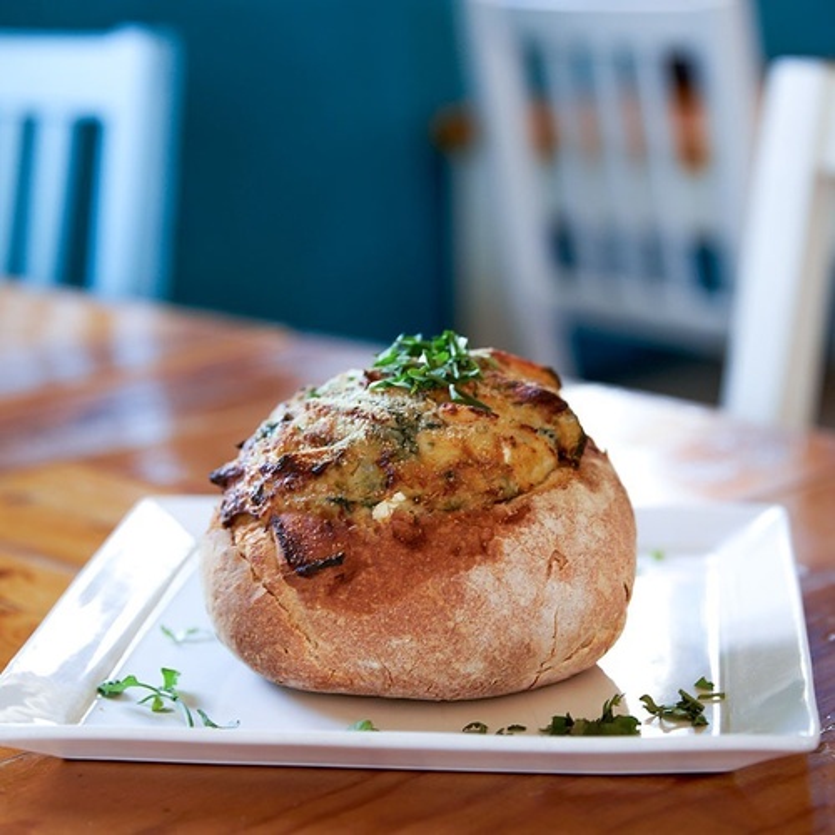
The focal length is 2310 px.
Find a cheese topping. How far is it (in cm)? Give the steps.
Position in the image: (406, 448)
Endpoints: (212, 478), (576, 421)
Size in the image = √((576 - 212)² + (478 - 421)²) = 368 px
Actual size ≈ 11.2 cm
Distance from the camera = focal length × actual size / size in the image = 2310 × 11.2 / 368 = 70.3 cm
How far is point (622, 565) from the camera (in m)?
0.708
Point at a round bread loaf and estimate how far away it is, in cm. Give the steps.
Position in the image: (423, 540)
Endpoints: (202, 553), (633, 523)
Size in the image = √((633 - 202)² + (553 - 523)²) = 432 px
Actual size ≈ 12.9 cm
Distance from the camera = focal length × actual size / size in the image = 2310 × 12.9 / 432 = 69.0 cm
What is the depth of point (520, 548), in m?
0.681
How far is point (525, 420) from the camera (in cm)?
72.0
